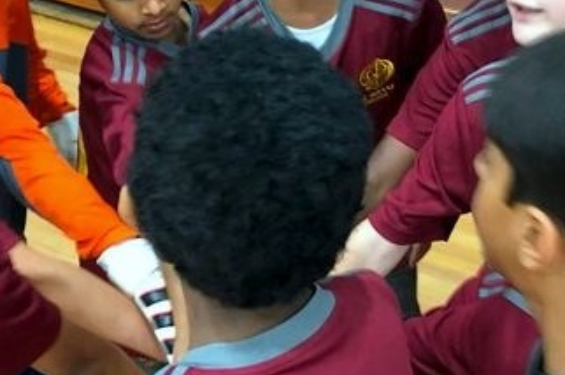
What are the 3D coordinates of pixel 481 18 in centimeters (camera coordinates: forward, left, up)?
(161, -26, 22)

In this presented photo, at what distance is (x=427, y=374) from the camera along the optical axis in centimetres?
118

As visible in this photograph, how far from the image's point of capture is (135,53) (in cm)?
174

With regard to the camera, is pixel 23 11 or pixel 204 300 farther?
pixel 23 11

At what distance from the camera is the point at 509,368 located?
3.40ft

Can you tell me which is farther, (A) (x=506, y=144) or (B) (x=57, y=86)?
(B) (x=57, y=86)

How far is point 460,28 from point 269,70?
0.76 m

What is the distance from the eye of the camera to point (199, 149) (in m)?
0.88

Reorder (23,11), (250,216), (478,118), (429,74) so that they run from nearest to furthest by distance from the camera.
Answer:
(250,216)
(478,118)
(429,74)
(23,11)

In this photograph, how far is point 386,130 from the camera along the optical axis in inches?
66.7

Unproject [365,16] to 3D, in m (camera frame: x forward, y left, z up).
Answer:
(1.78, -0.12, 0.25)

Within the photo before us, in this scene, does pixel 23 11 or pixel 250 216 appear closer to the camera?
pixel 250 216

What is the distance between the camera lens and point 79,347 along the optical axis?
125 cm

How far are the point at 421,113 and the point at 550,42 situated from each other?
26.4 inches

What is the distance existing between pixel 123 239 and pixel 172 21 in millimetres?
384

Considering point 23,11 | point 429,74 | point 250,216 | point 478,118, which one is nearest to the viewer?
point 250,216

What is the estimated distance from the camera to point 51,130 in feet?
6.65

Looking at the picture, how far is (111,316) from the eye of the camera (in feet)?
4.44

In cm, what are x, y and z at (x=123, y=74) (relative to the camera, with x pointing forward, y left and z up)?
(172, 22, 16)

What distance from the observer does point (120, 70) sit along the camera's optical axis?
1.72 m

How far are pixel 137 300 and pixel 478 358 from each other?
48cm

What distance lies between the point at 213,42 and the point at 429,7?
935 millimetres

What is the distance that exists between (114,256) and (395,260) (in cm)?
35
